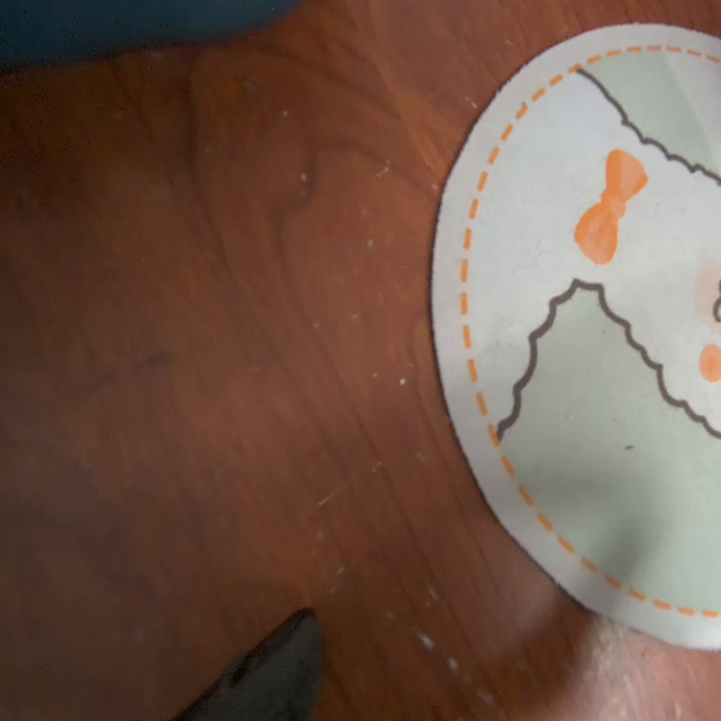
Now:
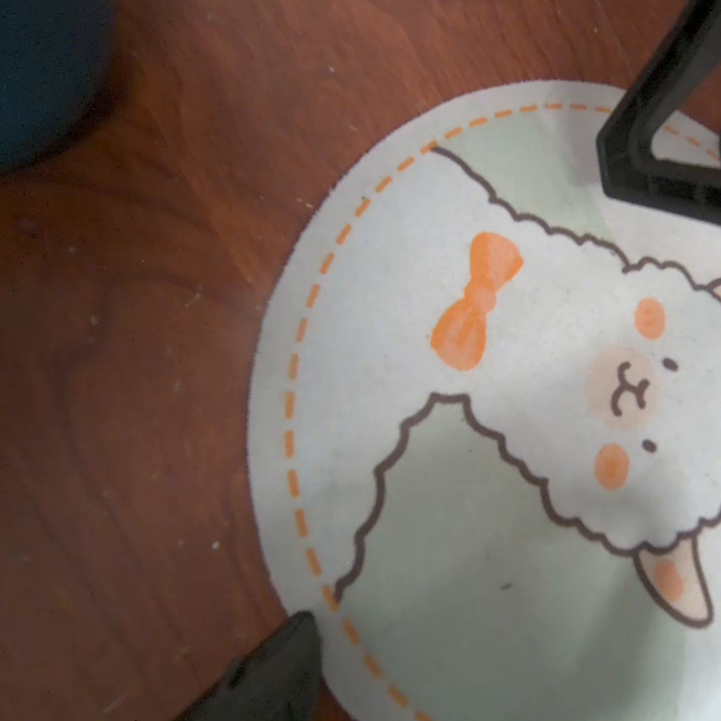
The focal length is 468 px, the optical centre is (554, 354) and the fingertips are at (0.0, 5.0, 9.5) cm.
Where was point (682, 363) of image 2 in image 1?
out of view
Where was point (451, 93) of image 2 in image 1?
[588, 24]
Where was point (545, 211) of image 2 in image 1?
[665, 139]
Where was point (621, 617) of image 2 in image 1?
[716, 487]
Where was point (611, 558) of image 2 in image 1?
[709, 438]
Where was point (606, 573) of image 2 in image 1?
[706, 449]
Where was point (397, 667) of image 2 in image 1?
[544, 499]
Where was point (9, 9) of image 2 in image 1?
out of view
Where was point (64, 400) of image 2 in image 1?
[281, 242]
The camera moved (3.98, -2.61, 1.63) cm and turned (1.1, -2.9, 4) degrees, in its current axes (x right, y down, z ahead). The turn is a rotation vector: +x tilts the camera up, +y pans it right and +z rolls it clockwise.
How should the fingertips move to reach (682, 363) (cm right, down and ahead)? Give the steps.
Match in image 1: out of view, so can't triangulate
Depth by eye: about 13.4 cm
Right of the camera = (x - centre x) * depth / focal length = (682 - 554) * 13.4 / 468 = 3.7 cm
Down from the camera = (y - centre y) * depth / focal length = (363 - 354) * 13.4 / 468 = 0.3 cm
Offset = (right, down, depth) - fingertips = (3.7, 0.3, 13.4) - (0.0, 5.0, 9.5) = (3.7, -4.7, 3.9) cm
Would the fingertips close on that exact spot? no
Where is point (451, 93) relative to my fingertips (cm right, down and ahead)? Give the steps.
Match in image 1: (588, 24)
Lens distortion: small
Corrected for the turn = (588, 24) rotated by (-1.1, 2.9, -4) degrees = (589, 34)
Shift in x = 589 - 451 = 138 px
Pixels from centre = 589 - 554 = 35 px
Depth = (focal length * move right - pixels from centre * move ahead) / shift = (468 * 3.98 - 35 * 1.63) / 138 = (1862.64 - 57.05) / 138 = 1805.59 / 138 = 13.1 cm
Right of the camera: about -2.9 cm
Down from the camera: about -6.9 cm
Offset = (right, down, depth) - fingertips = (-2.9, -6.9, 13.1) - (0.0, 5.0, 9.5) = (-2.9, -11.9, 3.6) cm
Would the fingertips close on that exact spot? no
